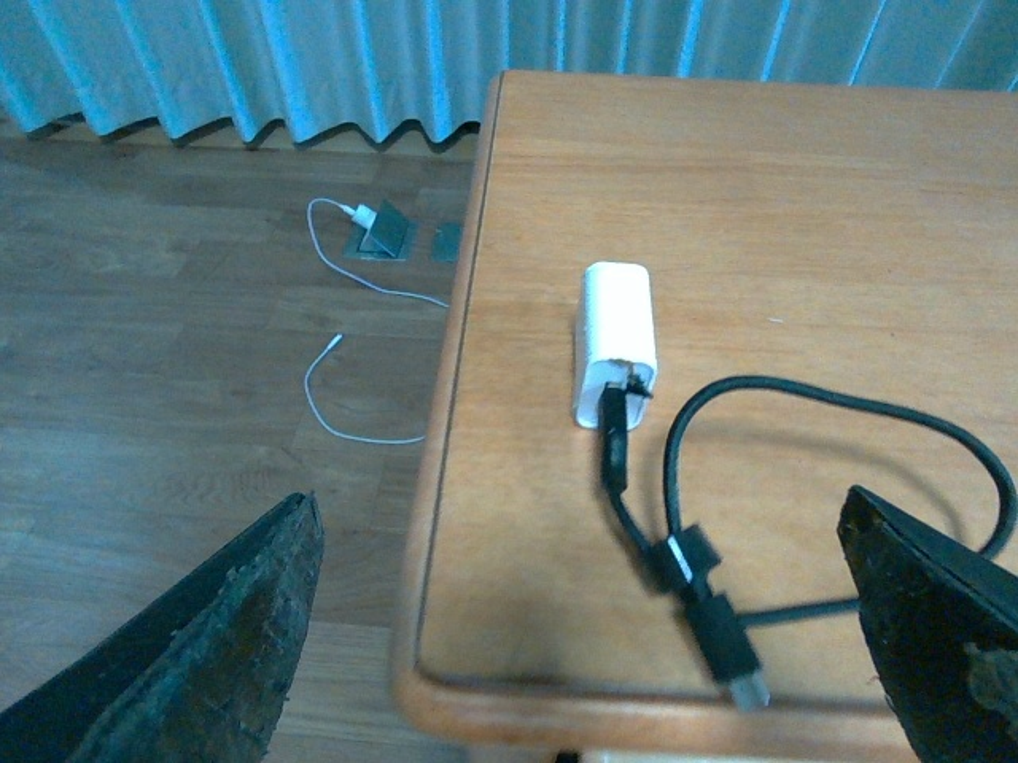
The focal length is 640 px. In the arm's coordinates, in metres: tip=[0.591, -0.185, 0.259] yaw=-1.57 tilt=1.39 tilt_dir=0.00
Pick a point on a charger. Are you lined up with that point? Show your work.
Charger: pixel (616, 340)
Where the gripper would land if lowered vertically: (522, 759)
Error right in the image: about 0.028 m
Error up in the image: about 0.106 m
Image right, in the arm's axes = (cos(yaw), sin(yaw)) = (cos(-1.57), sin(-1.57)) = (0.001, -1.000)
Image up, in the arm's axes = (-sin(yaw), cos(yaw)) = (1.000, 0.001)
Move = error right * image right + error up * image up = 0.028 * (0.001, -1.000) + 0.106 * (1.000, 0.001) = (0.106, -0.028) m
New position = tip + move = (0.591, -0.185) + (0.106, -0.028) = (0.697, -0.213) m
Length of the move = sqrt(0.106^2 + (-0.028)^2) = 0.110 m
Lined up (within 0.02 m)? 0.110 >= 0.02, so no
